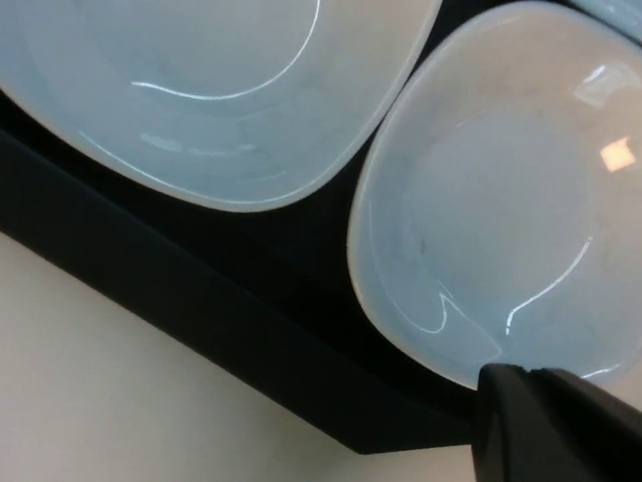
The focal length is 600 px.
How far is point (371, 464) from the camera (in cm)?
23.4
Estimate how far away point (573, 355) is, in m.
0.23
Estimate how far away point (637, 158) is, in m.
0.22
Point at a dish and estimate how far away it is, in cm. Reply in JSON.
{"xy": [542, 183], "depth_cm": 21.9}
